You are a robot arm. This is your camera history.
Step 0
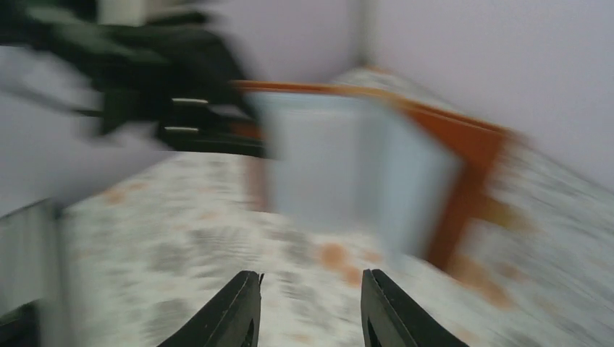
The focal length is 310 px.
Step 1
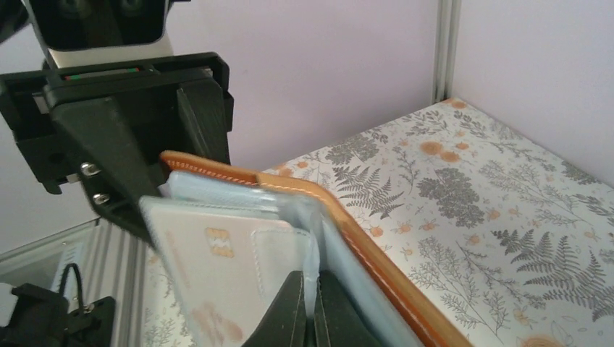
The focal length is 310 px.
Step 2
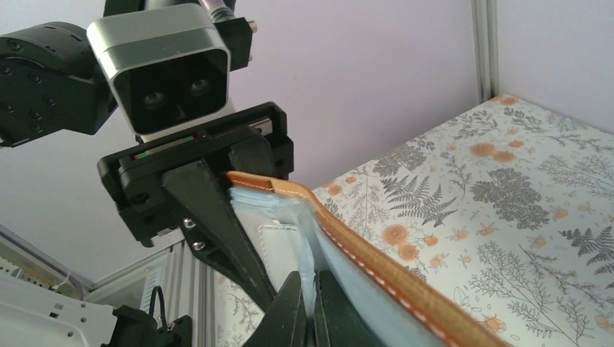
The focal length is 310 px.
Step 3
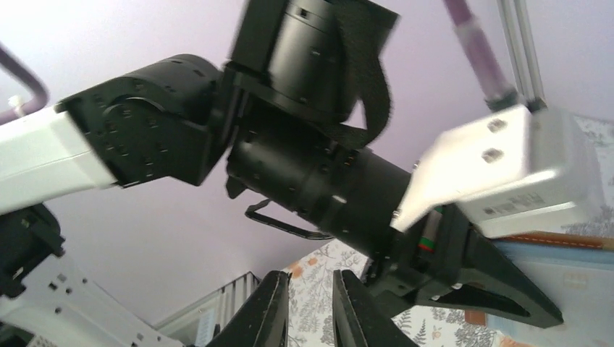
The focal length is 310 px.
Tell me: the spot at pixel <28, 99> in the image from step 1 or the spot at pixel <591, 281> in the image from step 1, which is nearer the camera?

The spot at pixel <28, 99> in the image from step 1

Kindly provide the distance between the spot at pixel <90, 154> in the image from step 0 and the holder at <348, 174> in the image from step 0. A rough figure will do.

Around 55 cm

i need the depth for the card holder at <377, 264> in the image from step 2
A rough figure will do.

Around 7 cm

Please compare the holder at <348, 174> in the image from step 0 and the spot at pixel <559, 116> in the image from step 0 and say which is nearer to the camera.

The holder at <348, 174> in the image from step 0

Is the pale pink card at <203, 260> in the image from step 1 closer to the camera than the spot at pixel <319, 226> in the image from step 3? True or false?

True

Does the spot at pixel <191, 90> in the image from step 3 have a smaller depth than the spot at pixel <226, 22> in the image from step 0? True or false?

True

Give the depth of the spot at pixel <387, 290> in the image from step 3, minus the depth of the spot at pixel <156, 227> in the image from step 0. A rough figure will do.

-34 cm

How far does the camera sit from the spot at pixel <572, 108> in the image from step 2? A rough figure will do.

Around 54 cm

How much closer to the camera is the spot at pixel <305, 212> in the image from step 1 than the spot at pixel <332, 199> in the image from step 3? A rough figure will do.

8 cm

